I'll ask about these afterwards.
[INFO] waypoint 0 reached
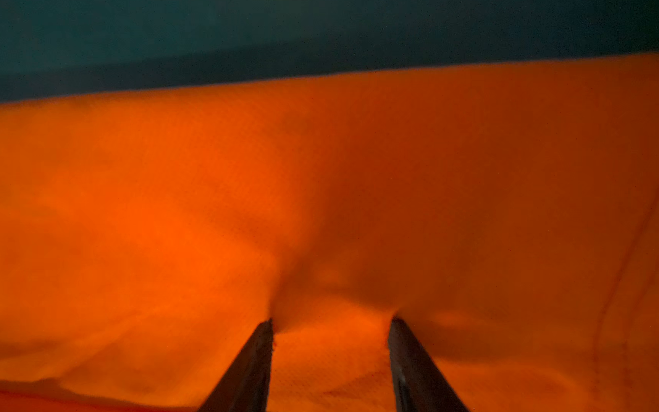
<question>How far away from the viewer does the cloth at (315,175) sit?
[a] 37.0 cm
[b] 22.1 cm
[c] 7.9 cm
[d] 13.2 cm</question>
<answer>c</answer>
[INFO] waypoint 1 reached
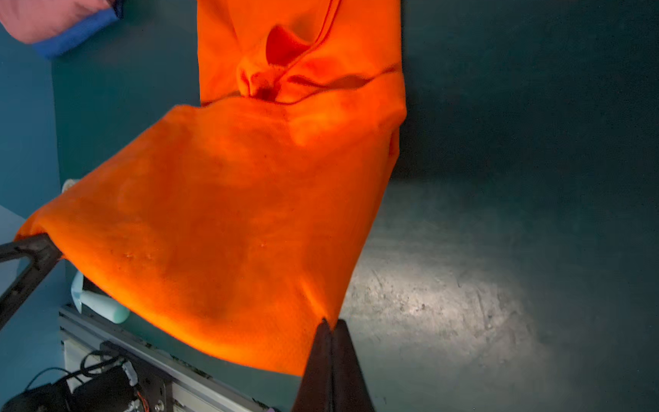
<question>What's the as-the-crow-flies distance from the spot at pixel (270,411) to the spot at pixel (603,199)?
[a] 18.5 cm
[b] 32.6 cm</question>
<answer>b</answer>
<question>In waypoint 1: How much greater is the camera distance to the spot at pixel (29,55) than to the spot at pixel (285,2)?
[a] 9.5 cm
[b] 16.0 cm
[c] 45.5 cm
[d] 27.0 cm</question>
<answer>d</answer>
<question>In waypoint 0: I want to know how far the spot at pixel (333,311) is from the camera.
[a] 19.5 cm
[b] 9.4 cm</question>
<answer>b</answer>
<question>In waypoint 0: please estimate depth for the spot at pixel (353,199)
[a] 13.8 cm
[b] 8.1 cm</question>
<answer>b</answer>
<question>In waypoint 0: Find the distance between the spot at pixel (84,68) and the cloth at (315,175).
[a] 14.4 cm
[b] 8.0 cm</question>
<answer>b</answer>
